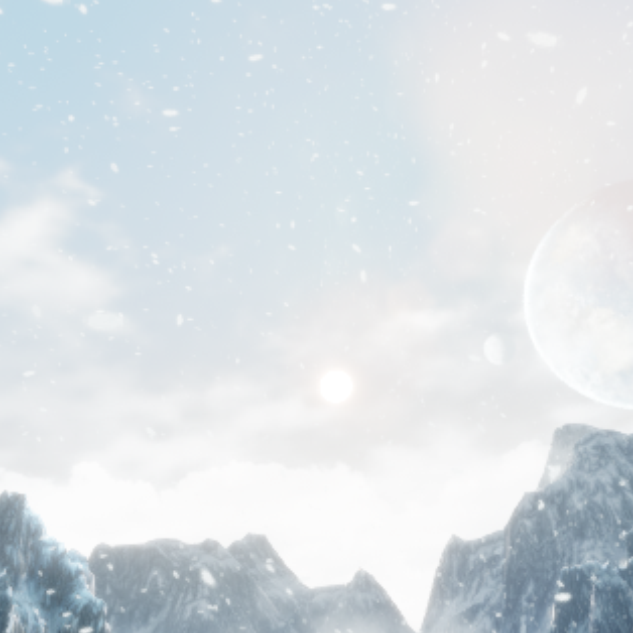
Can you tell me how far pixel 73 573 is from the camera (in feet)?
119

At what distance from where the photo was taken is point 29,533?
35.7m

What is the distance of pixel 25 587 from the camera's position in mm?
34017

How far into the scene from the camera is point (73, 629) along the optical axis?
34.0m
